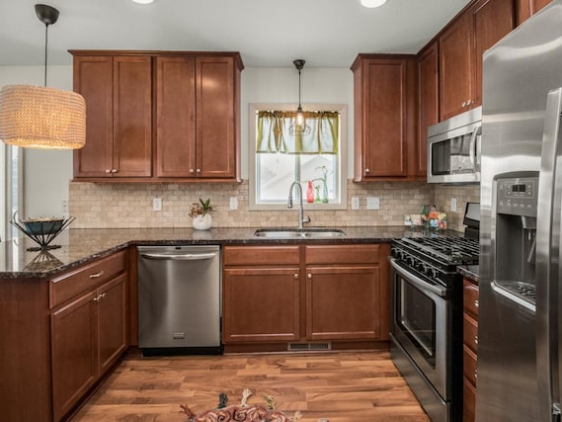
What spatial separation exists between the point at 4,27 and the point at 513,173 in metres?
3.44

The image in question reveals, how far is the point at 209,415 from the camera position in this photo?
91cm

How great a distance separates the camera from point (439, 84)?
9.54 ft

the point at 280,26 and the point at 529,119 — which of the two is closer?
the point at 529,119

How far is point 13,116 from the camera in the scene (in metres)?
2.22

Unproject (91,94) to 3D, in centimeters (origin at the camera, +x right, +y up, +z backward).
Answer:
(-158, 97, -326)

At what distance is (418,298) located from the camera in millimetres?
2314

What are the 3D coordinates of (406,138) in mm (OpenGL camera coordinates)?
(1086, 623, -3306)

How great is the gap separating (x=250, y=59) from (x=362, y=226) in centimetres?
185

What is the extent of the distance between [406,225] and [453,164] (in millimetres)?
1226

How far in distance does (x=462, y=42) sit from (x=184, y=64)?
214 cm

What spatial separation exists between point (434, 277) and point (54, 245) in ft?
7.83

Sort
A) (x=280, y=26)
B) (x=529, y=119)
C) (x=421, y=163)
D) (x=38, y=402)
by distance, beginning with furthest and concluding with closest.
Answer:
1. (x=421, y=163)
2. (x=280, y=26)
3. (x=38, y=402)
4. (x=529, y=119)

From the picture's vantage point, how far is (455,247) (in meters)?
2.27

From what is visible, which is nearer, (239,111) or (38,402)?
(38,402)

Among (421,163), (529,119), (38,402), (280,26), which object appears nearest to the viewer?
(529,119)

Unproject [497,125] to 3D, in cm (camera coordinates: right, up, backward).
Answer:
(70, 28, -123)

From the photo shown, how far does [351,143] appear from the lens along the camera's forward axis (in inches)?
145

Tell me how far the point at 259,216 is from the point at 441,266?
1.99 meters

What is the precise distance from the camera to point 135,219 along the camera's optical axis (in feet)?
11.9

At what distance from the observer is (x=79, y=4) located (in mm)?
2508

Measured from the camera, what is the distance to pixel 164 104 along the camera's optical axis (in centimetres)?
325
